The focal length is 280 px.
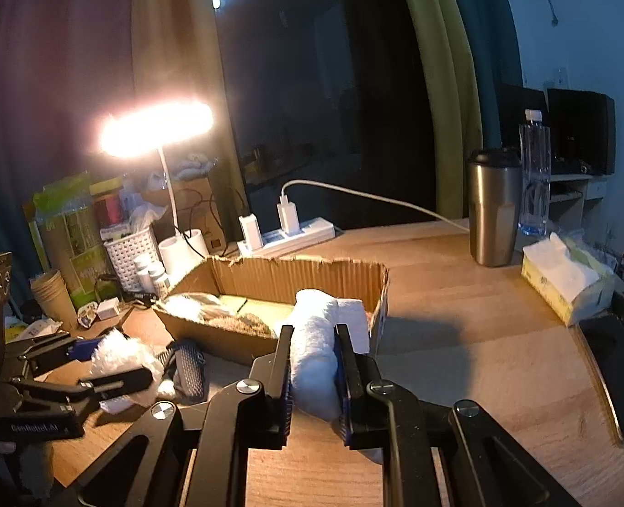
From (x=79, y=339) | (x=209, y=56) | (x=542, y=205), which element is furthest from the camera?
(x=209, y=56)

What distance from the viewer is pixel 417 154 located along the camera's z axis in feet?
2.949

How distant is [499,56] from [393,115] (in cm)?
84.2

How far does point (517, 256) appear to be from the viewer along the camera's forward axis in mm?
364

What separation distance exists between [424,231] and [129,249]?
56.1cm

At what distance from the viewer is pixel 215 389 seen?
0.259m

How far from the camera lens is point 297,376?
0.090m

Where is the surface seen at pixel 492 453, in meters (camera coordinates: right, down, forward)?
(0.046, 0.050, 0.047)

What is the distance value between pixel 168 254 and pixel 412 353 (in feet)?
1.448

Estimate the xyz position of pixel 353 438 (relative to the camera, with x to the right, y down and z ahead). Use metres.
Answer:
(0.011, 0.050, 0.064)

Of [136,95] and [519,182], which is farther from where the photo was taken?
[136,95]

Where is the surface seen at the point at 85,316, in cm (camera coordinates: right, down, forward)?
(-41.7, 11.3, 38.5)

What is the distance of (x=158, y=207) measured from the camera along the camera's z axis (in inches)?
19.82

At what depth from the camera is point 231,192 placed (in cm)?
64.5

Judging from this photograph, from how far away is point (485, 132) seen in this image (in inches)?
31.63

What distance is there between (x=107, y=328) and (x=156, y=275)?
13.1cm

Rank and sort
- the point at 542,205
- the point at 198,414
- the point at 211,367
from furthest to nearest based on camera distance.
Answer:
the point at 542,205 > the point at 211,367 > the point at 198,414

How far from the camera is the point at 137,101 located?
54.6cm

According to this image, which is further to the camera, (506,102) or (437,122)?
(506,102)

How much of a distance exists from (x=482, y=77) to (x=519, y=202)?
2.522 ft

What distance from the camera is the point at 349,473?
162 millimetres

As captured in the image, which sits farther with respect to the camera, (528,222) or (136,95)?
(136,95)

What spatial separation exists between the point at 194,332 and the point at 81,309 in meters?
0.338
